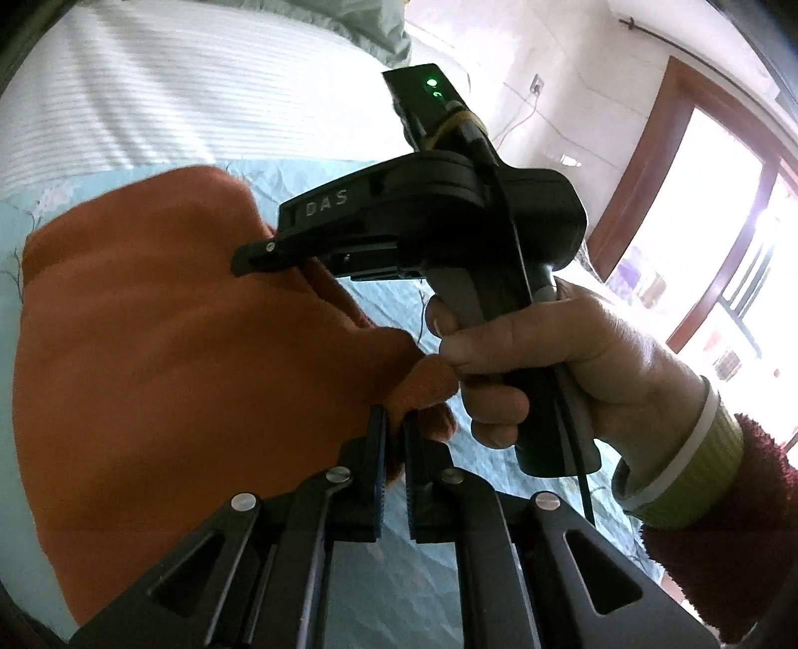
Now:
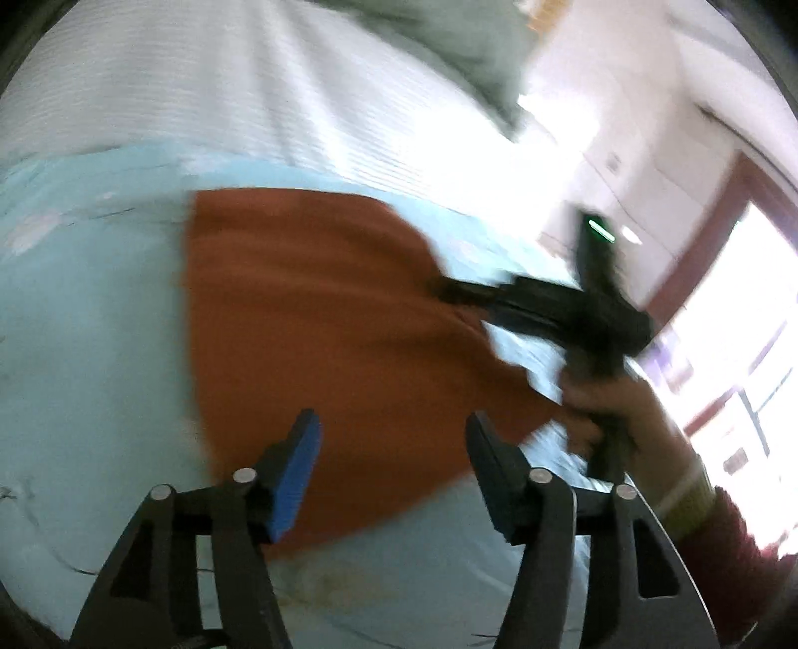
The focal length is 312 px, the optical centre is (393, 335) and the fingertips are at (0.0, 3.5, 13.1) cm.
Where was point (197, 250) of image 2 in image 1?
[24, 301]
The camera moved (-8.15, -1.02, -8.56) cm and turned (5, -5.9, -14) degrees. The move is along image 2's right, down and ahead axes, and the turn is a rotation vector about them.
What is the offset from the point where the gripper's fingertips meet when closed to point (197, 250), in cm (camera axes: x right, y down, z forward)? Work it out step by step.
Same point in image 1: (24, 301)
Lens distortion: too large to triangulate
Estimated depth ≈ 22.8 cm
Right of the camera ≈ -17.3 cm
Down from the camera ≈ -7.4 cm
From the fingertips = (right, down, depth) - fingertips = (-17.3, -7.4, 22.8) - (0.0, 3.5, 13.1) = (-17.3, -10.9, 9.7) cm
If I closed now, would that point be between the fingertips? no
